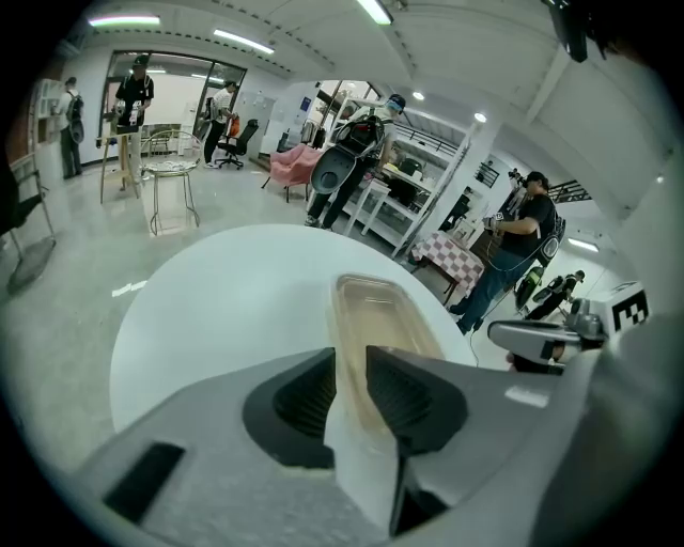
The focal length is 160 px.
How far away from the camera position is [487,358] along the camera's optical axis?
4.330ft

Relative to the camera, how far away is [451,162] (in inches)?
57.79

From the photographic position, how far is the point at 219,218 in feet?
4.263

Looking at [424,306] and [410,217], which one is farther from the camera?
[410,217]

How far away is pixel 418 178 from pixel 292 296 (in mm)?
2256

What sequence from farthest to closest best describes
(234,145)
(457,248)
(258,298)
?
(234,145), (457,248), (258,298)

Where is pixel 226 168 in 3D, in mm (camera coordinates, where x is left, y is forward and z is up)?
(2320, 2378, 1957)

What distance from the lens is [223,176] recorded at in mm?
2052

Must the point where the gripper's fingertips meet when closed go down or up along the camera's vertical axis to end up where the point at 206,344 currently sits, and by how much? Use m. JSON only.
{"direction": "down", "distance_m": 0.023}

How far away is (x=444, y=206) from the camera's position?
6.890 ft

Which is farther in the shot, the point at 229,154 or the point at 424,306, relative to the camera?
the point at 229,154

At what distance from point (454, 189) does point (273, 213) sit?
2498mm

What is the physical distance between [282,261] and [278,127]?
206.55 inches

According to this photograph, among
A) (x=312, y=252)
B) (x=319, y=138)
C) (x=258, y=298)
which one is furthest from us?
(x=319, y=138)

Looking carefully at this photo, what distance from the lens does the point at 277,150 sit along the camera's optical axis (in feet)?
12.383

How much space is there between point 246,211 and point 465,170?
9.585ft

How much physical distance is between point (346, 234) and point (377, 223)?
0.866m

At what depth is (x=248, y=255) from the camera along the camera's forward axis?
22.8 centimetres

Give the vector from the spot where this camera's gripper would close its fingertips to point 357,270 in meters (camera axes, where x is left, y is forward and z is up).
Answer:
(-0.014, 0.211, 0.051)

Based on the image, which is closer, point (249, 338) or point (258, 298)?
point (249, 338)

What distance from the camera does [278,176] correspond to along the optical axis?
6.669 feet

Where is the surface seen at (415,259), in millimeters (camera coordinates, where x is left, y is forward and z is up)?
(-745, 1677, 115)

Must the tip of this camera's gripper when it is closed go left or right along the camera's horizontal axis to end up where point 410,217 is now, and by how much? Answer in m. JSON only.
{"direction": "right", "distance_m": 0.837}

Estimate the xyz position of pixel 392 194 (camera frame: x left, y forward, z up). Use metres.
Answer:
(-1.176, 3.833, 1.912)

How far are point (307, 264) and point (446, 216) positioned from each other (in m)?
2.568

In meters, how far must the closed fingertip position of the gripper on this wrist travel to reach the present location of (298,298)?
0.134

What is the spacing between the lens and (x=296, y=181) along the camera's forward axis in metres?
2.082
